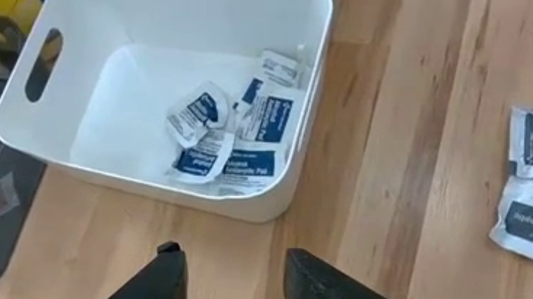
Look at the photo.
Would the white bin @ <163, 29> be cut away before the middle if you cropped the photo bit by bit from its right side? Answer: No
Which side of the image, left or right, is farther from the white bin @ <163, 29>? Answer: Right
